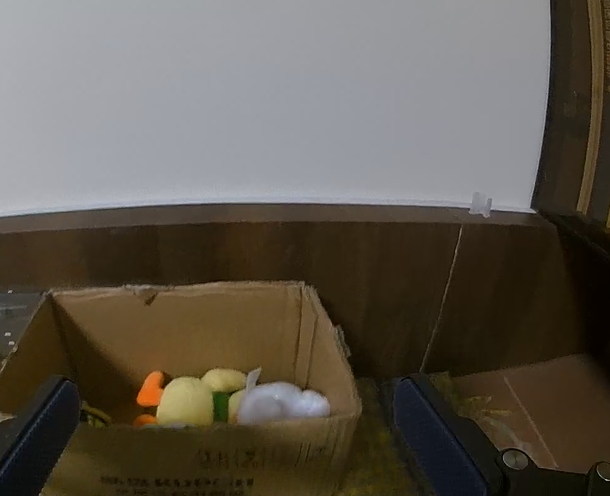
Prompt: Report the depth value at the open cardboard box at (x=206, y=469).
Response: approximately 20.2 cm

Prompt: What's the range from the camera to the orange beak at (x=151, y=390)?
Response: approximately 31.4 cm

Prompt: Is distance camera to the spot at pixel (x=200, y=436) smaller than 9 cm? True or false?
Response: false

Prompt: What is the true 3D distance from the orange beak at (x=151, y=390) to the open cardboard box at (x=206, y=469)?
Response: approximately 13.9 cm

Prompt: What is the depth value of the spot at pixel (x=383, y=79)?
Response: approximately 33.3 cm

